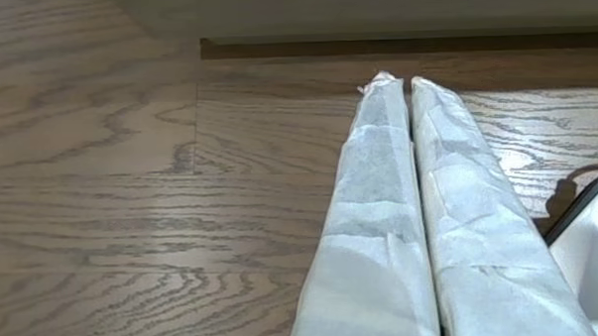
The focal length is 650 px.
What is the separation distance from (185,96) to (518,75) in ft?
1.482

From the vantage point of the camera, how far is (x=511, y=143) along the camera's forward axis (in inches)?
32.88

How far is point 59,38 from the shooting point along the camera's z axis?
0.927 meters

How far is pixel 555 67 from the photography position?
84.5 cm

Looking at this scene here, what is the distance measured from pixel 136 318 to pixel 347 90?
40.3cm

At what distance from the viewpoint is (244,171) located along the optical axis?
87.0 cm

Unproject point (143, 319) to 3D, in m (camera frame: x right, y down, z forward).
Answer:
(-0.196, 0.192, 0.855)

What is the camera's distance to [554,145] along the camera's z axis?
831 mm

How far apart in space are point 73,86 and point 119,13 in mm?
121

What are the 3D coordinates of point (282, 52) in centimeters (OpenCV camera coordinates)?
(-2.1, -16.0, 88.6)

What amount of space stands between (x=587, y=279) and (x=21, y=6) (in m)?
0.822

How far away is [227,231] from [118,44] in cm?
30.6

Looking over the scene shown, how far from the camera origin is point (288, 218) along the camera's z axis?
0.854 m

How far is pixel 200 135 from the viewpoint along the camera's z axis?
2.898 feet

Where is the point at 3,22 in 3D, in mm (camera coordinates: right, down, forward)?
(-417, -208, 940)

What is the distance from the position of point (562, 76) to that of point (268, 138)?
15.95 inches

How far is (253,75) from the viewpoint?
88.8 cm

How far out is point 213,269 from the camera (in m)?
0.855
